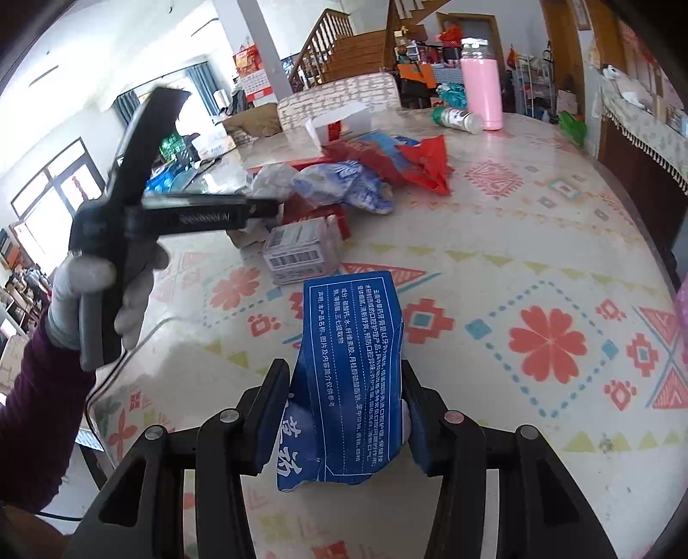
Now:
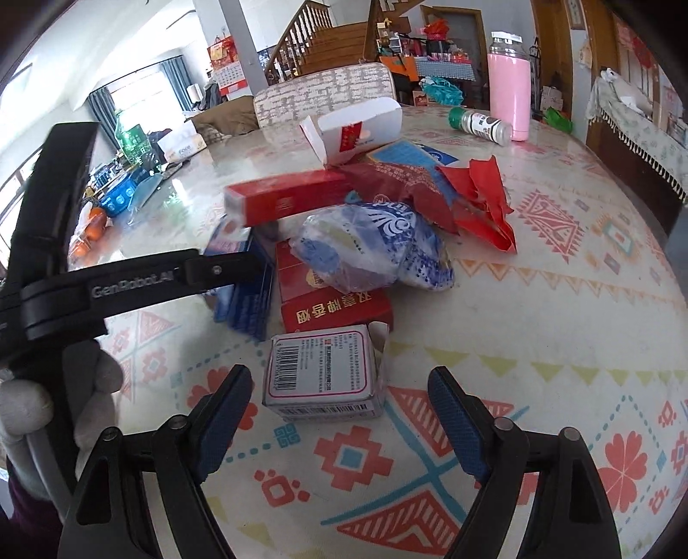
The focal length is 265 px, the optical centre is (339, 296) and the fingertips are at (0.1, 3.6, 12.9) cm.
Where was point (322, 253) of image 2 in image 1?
[303, 185]
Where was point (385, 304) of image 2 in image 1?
[341, 214]
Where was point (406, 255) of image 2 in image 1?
[354, 187]
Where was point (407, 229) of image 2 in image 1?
[354, 172]
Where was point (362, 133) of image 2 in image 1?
[343, 128]
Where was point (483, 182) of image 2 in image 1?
[429, 153]
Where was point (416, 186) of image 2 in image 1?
[365, 151]
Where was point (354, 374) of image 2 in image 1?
[312, 235]
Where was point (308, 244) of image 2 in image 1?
[297, 181]
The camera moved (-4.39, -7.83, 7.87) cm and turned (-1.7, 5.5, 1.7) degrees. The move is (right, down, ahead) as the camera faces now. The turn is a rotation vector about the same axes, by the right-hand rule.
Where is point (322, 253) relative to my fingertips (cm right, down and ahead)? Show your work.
Same point in image 1: (303, 185)
Lens distortion: too large to triangulate
Estimated depth ≈ 12.1 cm
Right of the camera = (x - centre x) * depth / focal length = (322 - 339) * 12.1 / 265 = -0.8 cm
Down from the camera = (y - centre y) * depth / focal length = (253 - 296) * 12.1 / 265 = -2.0 cm
Offset = (right, down, depth) - fingertips = (-0.8, -2.0, 12.1) - (0.1, 3.6, 12.9) = (-0.9, -5.6, -0.8) cm
Would closing now pinch that exact spot? no
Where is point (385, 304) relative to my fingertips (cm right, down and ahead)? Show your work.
Same point in image 1: (341, 214)
Lens distortion: small
With the camera's turn undone = (341, 214) rotated by (1.7, -5.5, -1.7) degrees = (313, 205)
Disparity in y = 205 - 304 = -99 px
Pixels from centre = 205 - 296 = -91 px
Depth = (focal length * move down - pixels from centre * move ahead) / disparity = (265 * (-7.83) - (-91) * 7.87) / (-99) = (-2074.95 - (-716.17)) / (-99) = -1358.78 / (-99) = 13.7 cm
Right of the camera = (x - centre x) * depth / focal length = (385 - 339) * 13.7 / 265 = 2.4 cm
Down from the camera = (y - centre y) * depth / focal length = (304 - 296) * 13.7 / 265 = 0.4 cm
Offset = (right, down, depth) - fingertips = (2.4, 0.4, 13.7) - (0.1, 3.6, 12.9) = (2.3, -3.2, 0.8) cm
Would closing now pinch that exact spot? no
